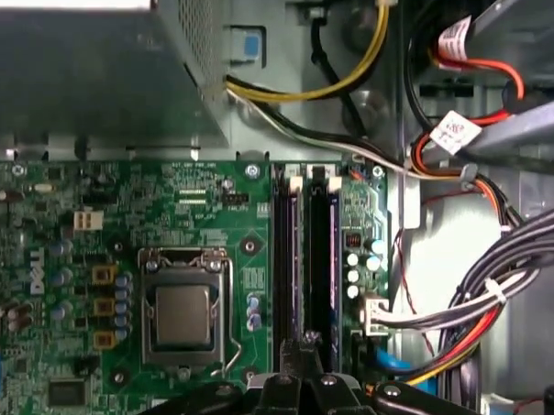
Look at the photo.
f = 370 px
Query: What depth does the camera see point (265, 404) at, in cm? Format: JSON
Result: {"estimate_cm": 8.7}
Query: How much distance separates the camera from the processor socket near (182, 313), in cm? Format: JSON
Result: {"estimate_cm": 20.2}
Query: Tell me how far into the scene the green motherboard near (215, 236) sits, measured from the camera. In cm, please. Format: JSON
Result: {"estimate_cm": 21.0}
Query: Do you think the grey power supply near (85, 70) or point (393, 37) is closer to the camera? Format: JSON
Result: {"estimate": "grey power supply near (85, 70)"}
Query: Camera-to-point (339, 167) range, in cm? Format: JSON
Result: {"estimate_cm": 21.3}
